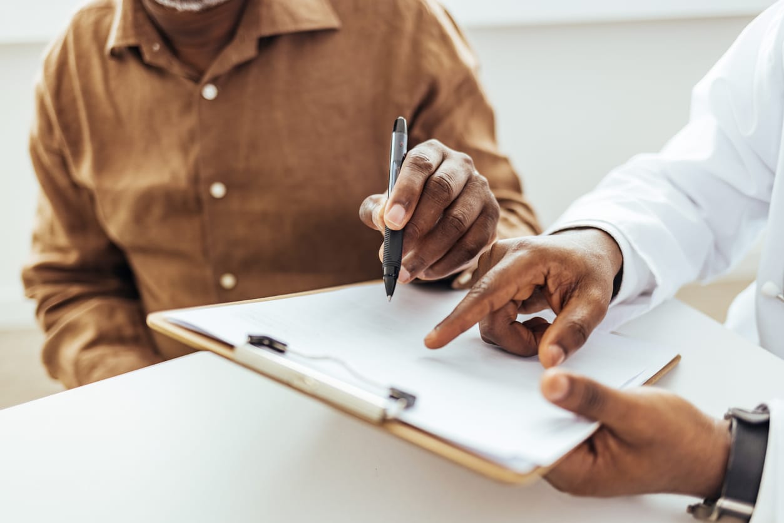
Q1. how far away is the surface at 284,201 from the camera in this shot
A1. 1.00 m

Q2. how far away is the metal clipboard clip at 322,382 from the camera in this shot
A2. 0.57 m

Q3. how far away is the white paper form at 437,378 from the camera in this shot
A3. 0.61 m

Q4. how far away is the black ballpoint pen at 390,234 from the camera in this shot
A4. 0.71 m

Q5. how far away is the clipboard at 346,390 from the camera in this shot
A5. 0.57 m

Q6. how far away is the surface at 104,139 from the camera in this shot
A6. 1.00 m

